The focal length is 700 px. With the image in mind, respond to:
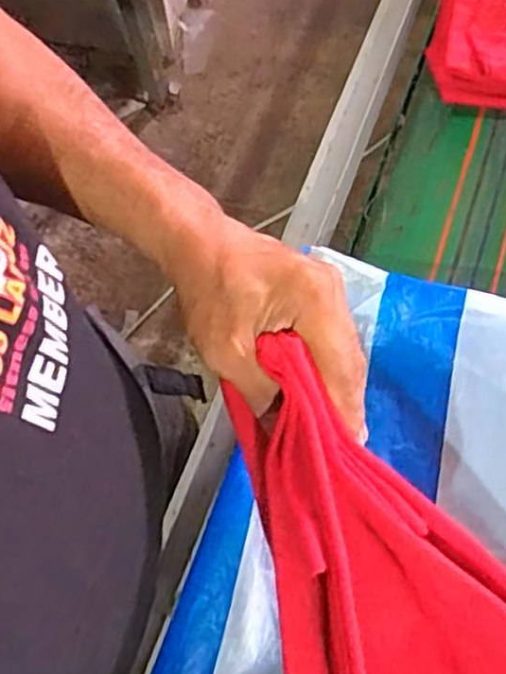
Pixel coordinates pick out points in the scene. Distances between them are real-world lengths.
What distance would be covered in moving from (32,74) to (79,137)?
47mm

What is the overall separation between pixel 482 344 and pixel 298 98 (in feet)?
4.012

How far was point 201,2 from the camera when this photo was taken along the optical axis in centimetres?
164.9

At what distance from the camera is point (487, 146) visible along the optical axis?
1.792 feet

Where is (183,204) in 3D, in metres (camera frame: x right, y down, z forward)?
(-0.038, -0.075, 0.382)

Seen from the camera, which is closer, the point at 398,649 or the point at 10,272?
the point at 10,272

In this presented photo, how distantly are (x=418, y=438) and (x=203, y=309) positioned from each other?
0.201 meters

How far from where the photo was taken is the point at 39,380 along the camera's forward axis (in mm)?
288

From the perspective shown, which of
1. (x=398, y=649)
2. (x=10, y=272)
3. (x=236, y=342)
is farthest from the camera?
(x=398, y=649)

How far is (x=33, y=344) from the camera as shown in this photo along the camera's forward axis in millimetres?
282

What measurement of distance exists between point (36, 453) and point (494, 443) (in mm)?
316

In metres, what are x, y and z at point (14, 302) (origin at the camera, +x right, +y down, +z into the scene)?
(-0.088, -0.015, 0.269)

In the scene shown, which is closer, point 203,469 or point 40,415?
point 40,415

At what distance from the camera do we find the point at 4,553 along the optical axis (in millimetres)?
267

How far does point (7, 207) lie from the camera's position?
280 millimetres

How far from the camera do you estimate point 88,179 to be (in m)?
0.377

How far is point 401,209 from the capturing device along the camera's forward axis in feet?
1.794

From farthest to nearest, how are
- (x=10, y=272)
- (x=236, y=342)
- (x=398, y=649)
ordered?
(x=398, y=649) → (x=236, y=342) → (x=10, y=272)

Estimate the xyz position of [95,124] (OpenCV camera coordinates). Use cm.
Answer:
(-8.9, -12.2, 38.6)

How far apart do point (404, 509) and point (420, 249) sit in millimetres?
226

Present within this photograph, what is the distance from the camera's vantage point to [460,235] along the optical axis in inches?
20.80

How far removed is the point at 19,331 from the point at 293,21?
161.8 cm

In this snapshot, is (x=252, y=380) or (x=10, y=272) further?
(x=252, y=380)
